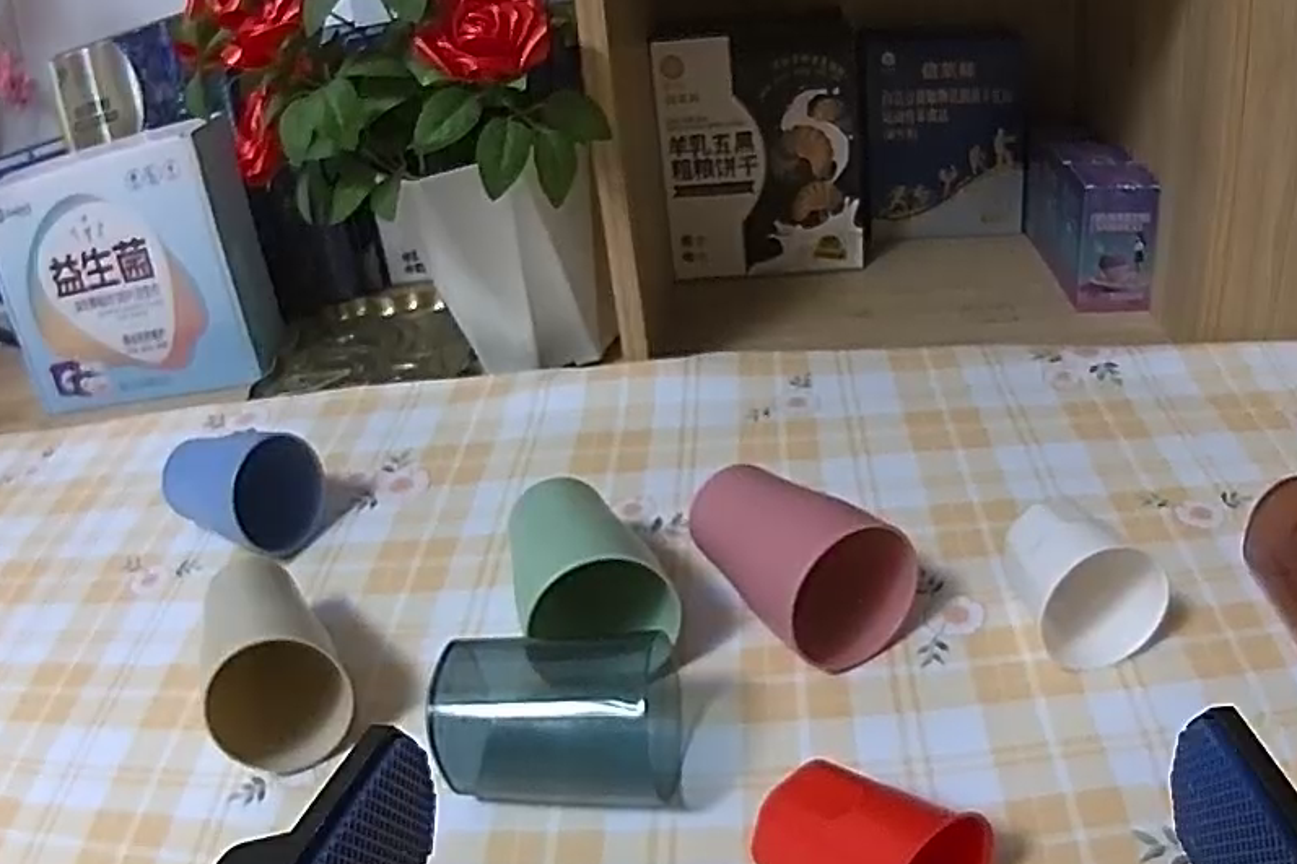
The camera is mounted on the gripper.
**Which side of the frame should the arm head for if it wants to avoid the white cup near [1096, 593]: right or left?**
left

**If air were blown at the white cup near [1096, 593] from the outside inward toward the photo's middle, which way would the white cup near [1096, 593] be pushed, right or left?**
left

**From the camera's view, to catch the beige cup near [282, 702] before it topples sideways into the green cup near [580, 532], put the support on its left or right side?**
right

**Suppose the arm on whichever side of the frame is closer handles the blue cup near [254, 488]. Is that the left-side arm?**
yes

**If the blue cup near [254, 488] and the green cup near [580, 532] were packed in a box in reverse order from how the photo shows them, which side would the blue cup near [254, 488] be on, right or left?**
right

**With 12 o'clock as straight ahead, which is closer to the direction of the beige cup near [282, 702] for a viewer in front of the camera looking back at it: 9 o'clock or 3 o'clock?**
3 o'clock

